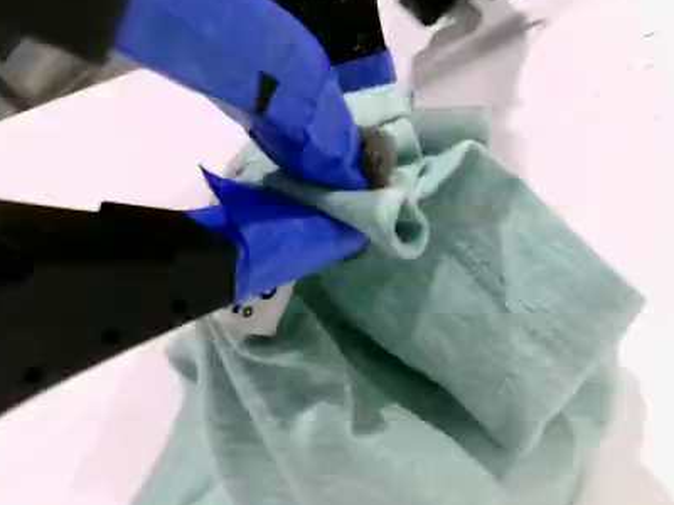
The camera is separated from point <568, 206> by 8 inches.
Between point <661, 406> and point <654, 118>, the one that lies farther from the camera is point <654, 118>.
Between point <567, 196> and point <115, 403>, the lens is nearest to point <567, 196>.
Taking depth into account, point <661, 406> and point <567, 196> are 3 inches apart.
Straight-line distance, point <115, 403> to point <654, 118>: 8 inches.
